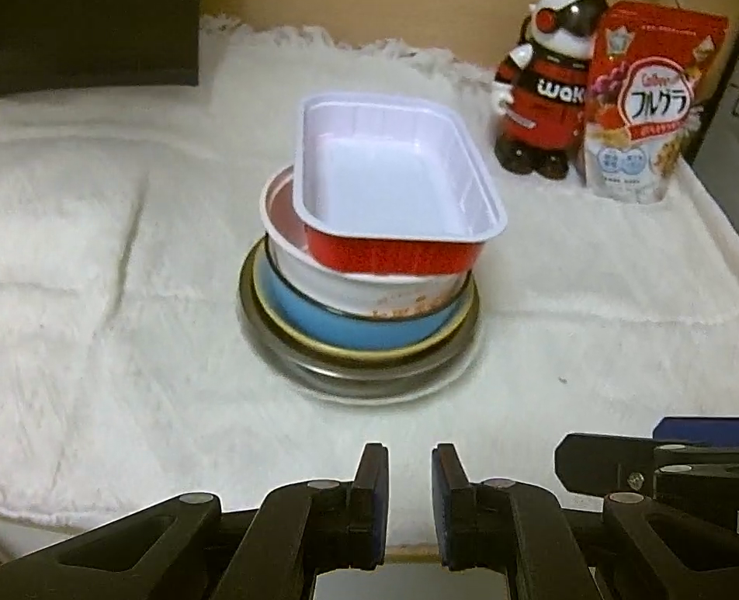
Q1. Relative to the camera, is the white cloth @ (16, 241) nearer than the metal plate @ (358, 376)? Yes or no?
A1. no

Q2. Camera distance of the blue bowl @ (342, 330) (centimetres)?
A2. 36.1cm

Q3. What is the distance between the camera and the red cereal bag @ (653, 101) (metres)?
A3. 0.596m

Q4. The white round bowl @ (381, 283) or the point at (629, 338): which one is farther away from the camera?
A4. the point at (629, 338)

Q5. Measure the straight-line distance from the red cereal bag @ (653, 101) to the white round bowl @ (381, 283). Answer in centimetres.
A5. 47.3cm

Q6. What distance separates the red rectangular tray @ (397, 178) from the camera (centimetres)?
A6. 40.2cm

